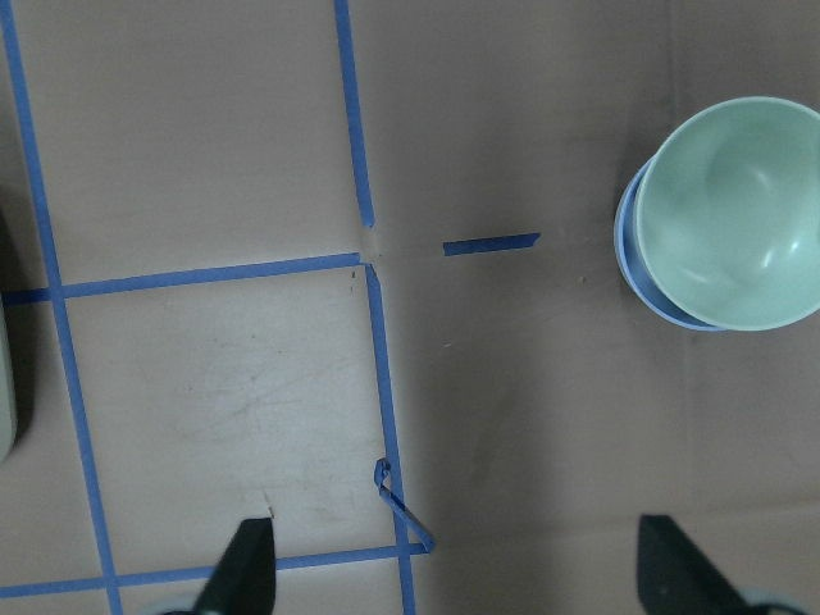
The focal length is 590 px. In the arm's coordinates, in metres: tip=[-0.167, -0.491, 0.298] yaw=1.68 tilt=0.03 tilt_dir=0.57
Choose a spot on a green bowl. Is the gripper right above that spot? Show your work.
Green bowl: pixel (727, 204)
Where the gripper would land: (424, 332)
Offset right in the picture: about 0.222 m
Offset up in the picture: about 0.096 m
Picture right, in the arm's axes = (cos(yaw), sin(yaw)) = (cos(1.68), sin(1.68)) = (-0.109, 0.994)
Picture up, in the arm's axes = (-sin(yaw), cos(yaw)) = (-0.994, -0.109)
Move = offset right * picture right + offset up * picture up = 0.222 * (-0.109, 0.994) + 0.096 * (-0.994, -0.109) = (-0.120, 0.210) m
New position = tip + move = (-0.167, -0.491) + (-0.120, 0.210) = (-0.287, -0.281) m
Distance to move = sqrt((-0.120)^2 + 0.210^2) = 0.242 m
Lined up (within 0.02 m)? 0.242 >= 0.02, so no
